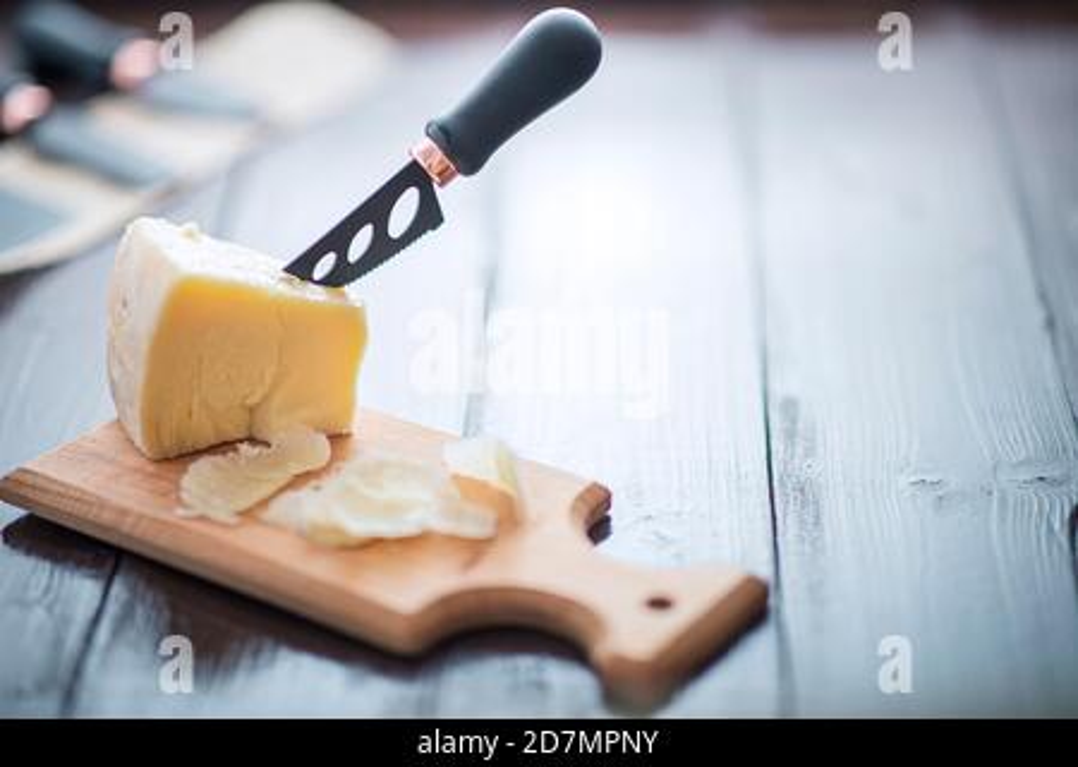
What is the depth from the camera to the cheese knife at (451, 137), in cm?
118.8
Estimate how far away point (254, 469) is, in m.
1.190
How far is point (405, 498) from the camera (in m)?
1.159
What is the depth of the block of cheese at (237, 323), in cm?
120.1
